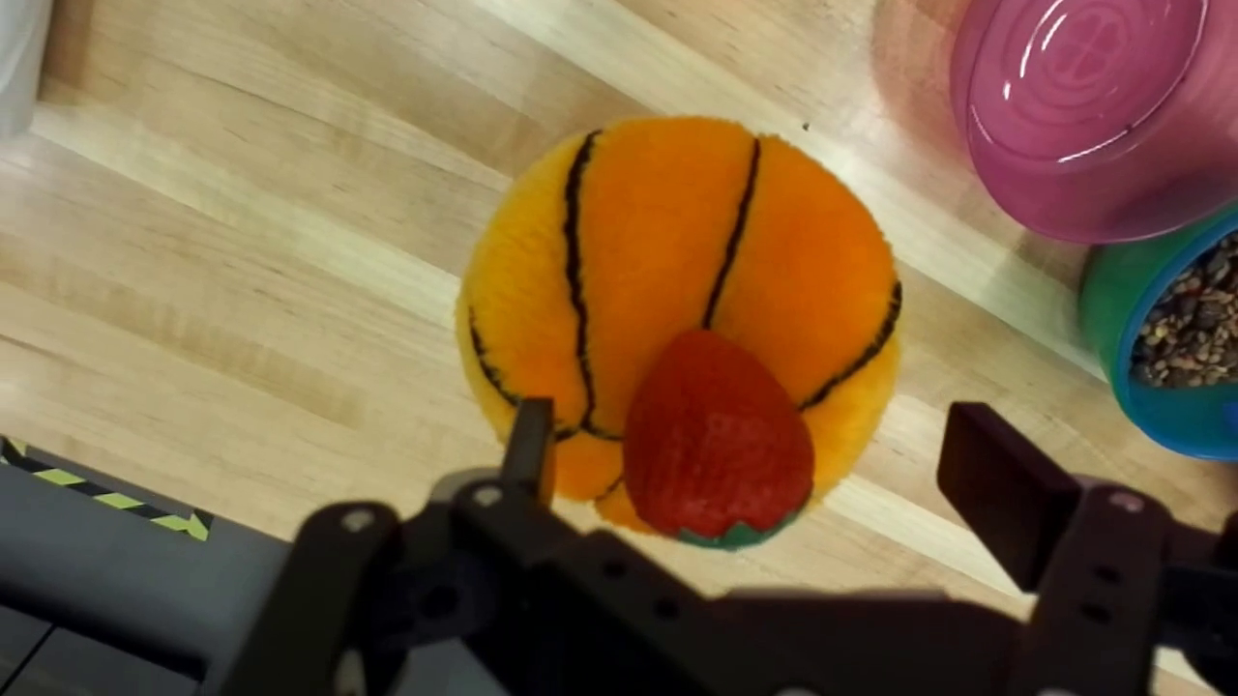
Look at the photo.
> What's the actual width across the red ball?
About 4.1 cm.
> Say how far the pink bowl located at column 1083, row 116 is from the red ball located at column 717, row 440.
About 23.1 cm.
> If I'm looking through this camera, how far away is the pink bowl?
About 27.5 cm.
